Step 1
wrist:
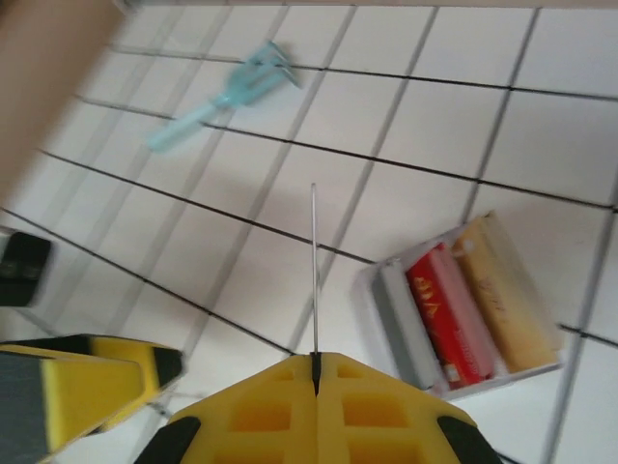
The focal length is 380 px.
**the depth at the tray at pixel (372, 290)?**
Around 12.7 in.

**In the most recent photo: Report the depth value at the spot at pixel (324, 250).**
Around 14.2 in.

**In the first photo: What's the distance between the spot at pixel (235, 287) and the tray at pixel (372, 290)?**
Around 5.5 in.

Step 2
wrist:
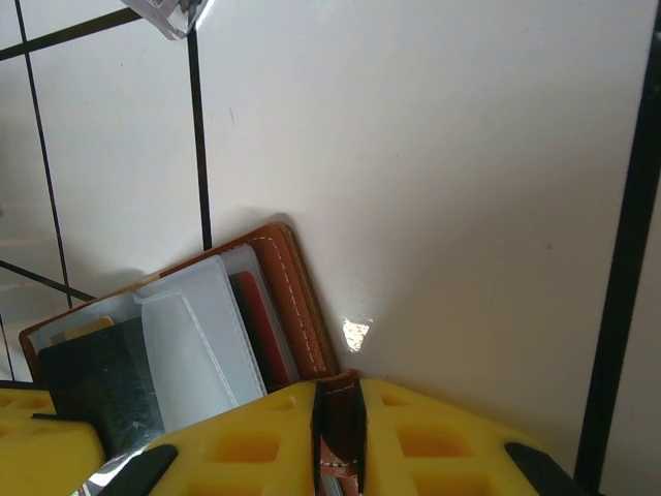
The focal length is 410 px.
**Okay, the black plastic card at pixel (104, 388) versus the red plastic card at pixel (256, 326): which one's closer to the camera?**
The red plastic card.

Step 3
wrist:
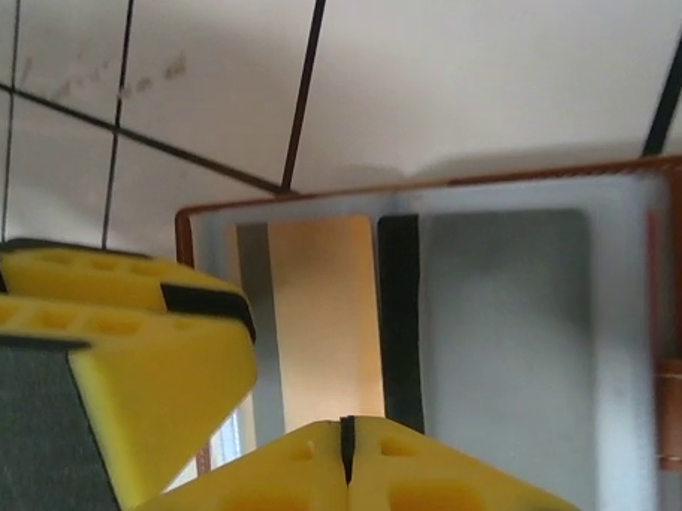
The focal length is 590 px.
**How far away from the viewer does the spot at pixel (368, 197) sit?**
Around 6.1 in.

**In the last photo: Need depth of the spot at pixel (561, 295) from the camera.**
Around 5.0 in.

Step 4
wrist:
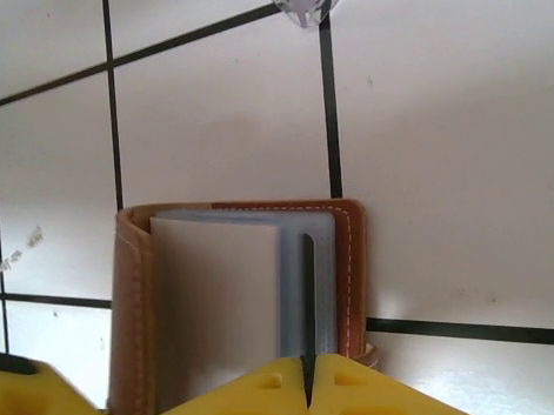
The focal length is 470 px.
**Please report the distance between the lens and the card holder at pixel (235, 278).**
Around 5.1 in.

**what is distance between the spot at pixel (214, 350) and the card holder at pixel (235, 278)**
Around 1.0 in.

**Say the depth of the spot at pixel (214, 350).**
Around 5.4 in.

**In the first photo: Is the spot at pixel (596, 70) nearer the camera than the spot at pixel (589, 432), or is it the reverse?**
The spot at pixel (589, 432).

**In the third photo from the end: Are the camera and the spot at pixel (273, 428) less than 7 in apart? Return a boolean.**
True

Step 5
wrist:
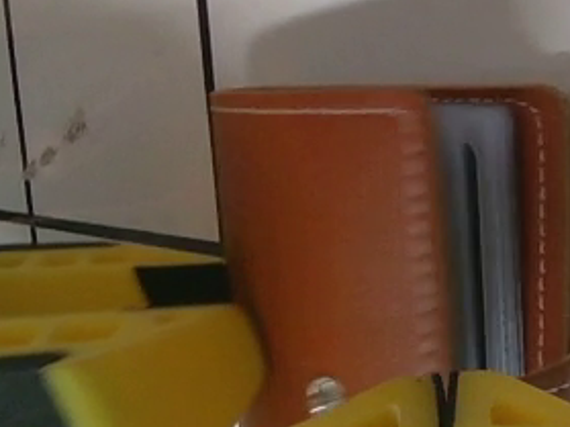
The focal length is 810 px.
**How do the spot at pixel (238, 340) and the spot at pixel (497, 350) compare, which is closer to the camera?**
The spot at pixel (497, 350).

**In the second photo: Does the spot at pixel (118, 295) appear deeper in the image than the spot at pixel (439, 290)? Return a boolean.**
True

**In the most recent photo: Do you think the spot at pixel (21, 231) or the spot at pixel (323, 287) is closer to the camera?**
The spot at pixel (323, 287).

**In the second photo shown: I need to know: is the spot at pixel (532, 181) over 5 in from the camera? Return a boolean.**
False

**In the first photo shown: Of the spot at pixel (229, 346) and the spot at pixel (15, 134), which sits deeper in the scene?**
The spot at pixel (15, 134).

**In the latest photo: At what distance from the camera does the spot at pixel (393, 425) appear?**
Around 3.2 in.

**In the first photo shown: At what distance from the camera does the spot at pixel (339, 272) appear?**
Around 13.7 in.

